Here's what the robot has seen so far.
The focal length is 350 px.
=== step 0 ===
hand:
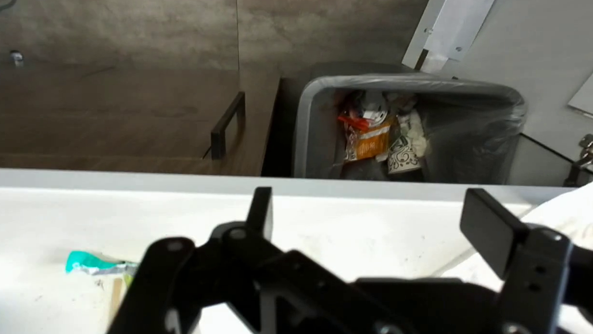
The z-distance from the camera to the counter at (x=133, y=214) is 31.8 cm.
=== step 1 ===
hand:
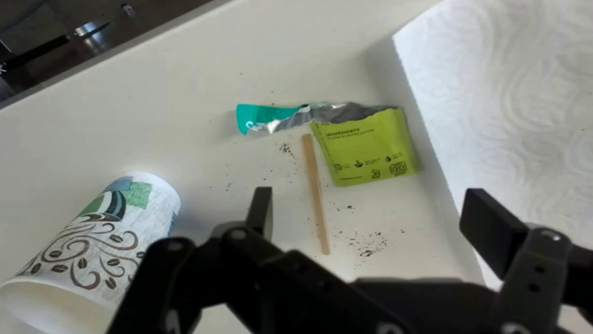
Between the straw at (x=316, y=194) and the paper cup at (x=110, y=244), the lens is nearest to the paper cup.
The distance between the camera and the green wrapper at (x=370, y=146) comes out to 24.2 cm.
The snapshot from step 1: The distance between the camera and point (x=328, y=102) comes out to 23.2 cm.
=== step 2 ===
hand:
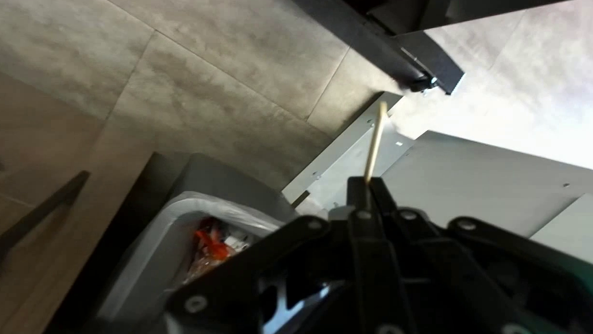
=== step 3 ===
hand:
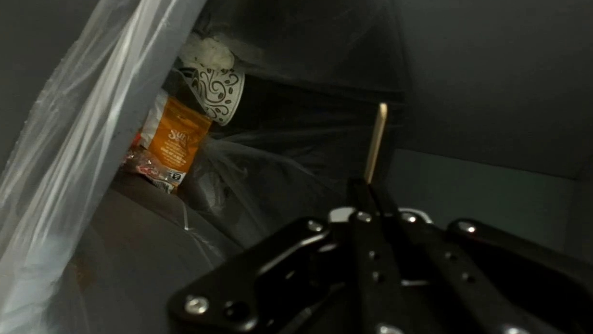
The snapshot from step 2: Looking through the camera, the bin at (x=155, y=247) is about 45.7 cm away.
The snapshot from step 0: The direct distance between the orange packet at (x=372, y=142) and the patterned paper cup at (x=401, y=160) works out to 8.4 cm.
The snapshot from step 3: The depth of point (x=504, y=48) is 39.6 cm.
